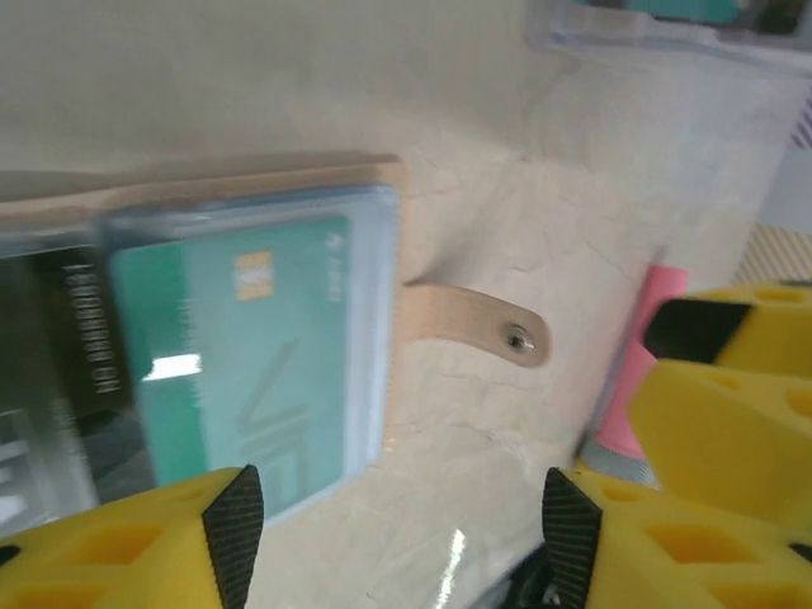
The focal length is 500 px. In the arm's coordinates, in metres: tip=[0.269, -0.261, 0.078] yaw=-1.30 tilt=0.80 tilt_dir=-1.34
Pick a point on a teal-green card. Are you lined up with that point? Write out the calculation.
Teal-green card: pixel (235, 316)
Where the gripper would land if lowered straight down: (258, 384)
Error right in the picture ≈ -0.002 m
Error up in the picture ≈ 0.019 m
Picture right, in the arm's axes = (cos(yaw), sin(yaw)) = (cos(-1.30), sin(-1.30)) = (0.267, -0.964)
Picture up, in the arm's axes = (-sin(yaw), cos(yaw)) = (0.964, 0.267)
Move = error right · picture right + error up · picture up = -0.002 · (0.267, -0.964) + 0.019 · (0.964, 0.267) = (0.018, 0.007) m
New position = tip + move = (0.269, -0.261) + (0.018, 0.007) = (0.287, -0.254) m
Length of the move = √(0.018² + 0.007²) = 0.019 m
Lined up (within 0.02 m)? 0.019 < 0.02, so yes
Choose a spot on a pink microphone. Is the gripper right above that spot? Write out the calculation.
Pink microphone: pixel (613, 453)
Where the gripper would land if lowered straight down: (258, 384)
Error right in the picture ≈ 0.244 m
Error up in the picture ≈ -0.182 m
Picture right, in the arm's axes = (cos(yaw), sin(yaw)) = (cos(-1.30), sin(-1.30)) = (0.267, -0.964)
Picture up, in the arm's axes = (-sin(yaw), cos(yaw)) = (0.964, 0.267)
Move = error right · picture right + error up · picture up = 0.244 · (0.267, -0.964) + (-0.182) · (0.964, 0.267) = (-0.110, -0.284) m
New position = tip + move = (0.269, -0.261) + (-0.110, -0.284) = (0.159, -0.545) m
Length of the move = √((-0.110)² + (-0.284)²) = 0.305 m
Lined up (within 0.02 m)? 0.305 ≥ 0.02, so no
